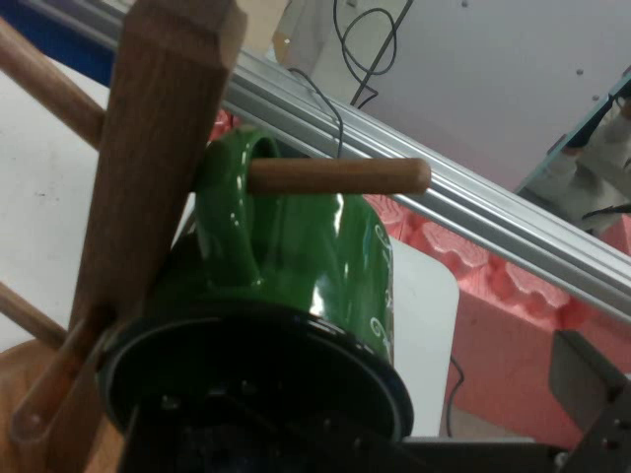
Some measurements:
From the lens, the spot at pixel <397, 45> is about 827 millimetres away.
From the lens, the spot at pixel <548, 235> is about 775 millimetres away.
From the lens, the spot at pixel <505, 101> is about 855 millimetres away.
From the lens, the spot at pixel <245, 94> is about 688 millimetres away.
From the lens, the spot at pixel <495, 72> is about 828 millimetres away.
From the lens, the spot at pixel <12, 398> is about 350 millimetres away.
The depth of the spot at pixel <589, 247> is 794 millimetres.
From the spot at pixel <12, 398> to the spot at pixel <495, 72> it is 715 millimetres.
